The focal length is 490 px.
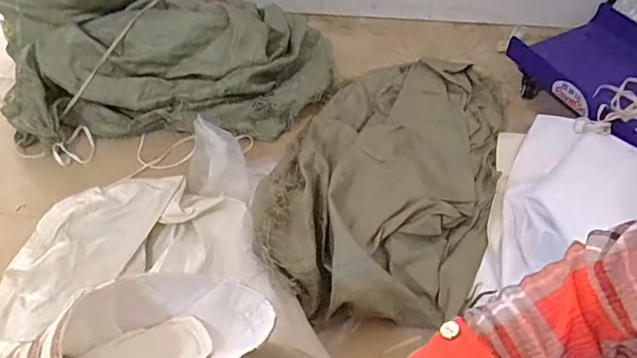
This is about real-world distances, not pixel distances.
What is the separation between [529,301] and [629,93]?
3.341ft

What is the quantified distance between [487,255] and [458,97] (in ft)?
1.25

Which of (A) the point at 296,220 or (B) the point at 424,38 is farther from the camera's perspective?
(B) the point at 424,38

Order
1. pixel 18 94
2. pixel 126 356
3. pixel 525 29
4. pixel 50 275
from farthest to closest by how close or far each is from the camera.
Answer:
pixel 525 29, pixel 18 94, pixel 50 275, pixel 126 356

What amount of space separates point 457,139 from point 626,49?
0.49 meters

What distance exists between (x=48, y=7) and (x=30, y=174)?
41.5cm

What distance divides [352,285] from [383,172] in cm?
28.2

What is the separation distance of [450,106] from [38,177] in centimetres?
91.5

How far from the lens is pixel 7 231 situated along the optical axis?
0.99 meters

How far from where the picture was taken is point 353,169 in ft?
3.12

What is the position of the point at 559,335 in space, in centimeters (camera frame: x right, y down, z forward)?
(15.0, 9.7, 30.5)

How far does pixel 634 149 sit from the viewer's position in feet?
3.11

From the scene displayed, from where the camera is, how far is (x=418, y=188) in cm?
95.2

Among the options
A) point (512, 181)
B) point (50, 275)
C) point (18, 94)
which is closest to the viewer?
point (50, 275)

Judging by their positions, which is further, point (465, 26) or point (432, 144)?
point (465, 26)

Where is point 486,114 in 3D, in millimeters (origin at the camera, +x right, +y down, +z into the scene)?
(377, -145, 1102)

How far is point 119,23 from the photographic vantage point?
108.1 centimetres

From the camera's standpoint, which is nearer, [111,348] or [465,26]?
[111,348]

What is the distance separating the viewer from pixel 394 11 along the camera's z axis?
5.146 feet

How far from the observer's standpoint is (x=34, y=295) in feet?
2.67

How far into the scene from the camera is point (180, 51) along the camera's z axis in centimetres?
109.8

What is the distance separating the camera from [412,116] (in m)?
1.07

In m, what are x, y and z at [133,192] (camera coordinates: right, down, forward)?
(-0.346, 0.026, 0.920)
